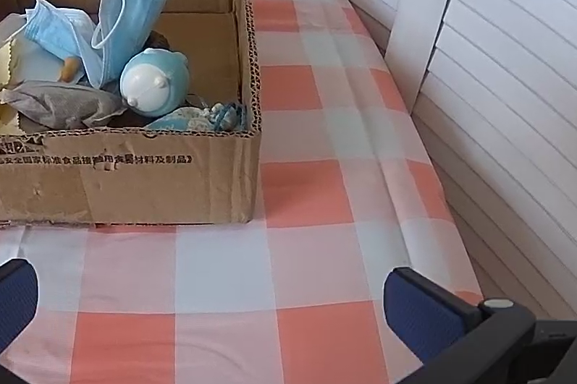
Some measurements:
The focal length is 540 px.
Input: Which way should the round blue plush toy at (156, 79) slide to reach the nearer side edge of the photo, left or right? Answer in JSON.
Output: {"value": "left"}
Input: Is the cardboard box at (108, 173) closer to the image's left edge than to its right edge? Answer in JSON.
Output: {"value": "yes"}
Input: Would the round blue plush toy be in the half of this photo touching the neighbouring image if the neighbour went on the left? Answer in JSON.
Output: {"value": "yes"}
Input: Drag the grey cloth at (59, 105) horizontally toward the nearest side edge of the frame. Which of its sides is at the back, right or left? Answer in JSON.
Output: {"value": "right"}
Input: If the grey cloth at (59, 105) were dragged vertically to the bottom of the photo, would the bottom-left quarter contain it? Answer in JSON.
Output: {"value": "yes"}
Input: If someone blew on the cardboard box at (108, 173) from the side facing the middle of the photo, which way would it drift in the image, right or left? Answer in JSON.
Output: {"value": "left"}
